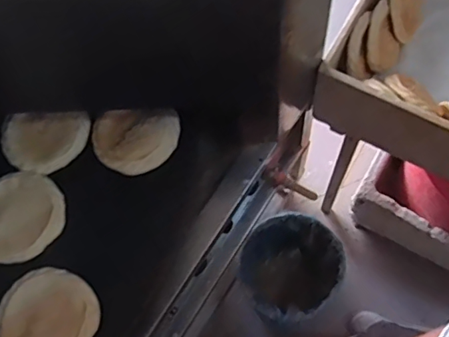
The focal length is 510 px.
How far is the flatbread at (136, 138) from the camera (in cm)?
77.3
